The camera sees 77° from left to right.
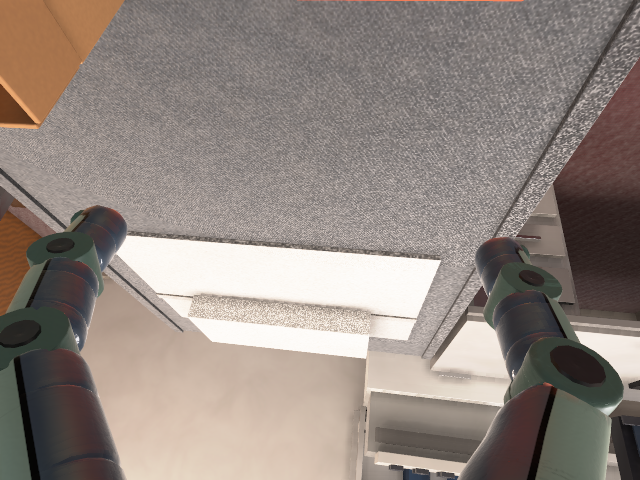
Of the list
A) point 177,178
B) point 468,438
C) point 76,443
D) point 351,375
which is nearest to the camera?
point 76,443

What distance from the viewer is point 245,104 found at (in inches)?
24.98

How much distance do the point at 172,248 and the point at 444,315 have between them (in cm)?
85.8

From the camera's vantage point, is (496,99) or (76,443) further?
(496,99)

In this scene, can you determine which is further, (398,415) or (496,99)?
(398,415)

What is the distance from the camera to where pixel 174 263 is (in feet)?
3.830

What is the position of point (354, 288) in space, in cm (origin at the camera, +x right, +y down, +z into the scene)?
(10.0, 14.1, 115.9)

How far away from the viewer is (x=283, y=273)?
1.132m

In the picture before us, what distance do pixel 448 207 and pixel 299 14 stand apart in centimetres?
46.5

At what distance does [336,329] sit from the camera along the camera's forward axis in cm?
126.5

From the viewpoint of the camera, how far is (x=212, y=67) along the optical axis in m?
0.582

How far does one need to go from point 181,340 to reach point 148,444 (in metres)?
0.677

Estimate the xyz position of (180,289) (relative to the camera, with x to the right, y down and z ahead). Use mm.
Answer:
(-471, 167, 1347)

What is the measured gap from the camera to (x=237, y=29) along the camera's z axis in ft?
1.726

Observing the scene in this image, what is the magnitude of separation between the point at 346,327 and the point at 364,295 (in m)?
0.142

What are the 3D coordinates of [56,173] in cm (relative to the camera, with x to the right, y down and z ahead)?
(-57.4, -14.5, 86.9)

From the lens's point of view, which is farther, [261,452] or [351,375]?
[351,375]

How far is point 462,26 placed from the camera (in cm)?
48.6

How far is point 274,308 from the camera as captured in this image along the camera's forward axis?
131.5 cm

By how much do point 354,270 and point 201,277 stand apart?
19.33 inches

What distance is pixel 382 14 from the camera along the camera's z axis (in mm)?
485

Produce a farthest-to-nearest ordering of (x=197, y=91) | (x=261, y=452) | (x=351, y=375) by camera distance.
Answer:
(x=351, y=375)
(x=261, y=452)
(x=197, y=91)

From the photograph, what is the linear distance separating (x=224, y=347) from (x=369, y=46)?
2.638 meters
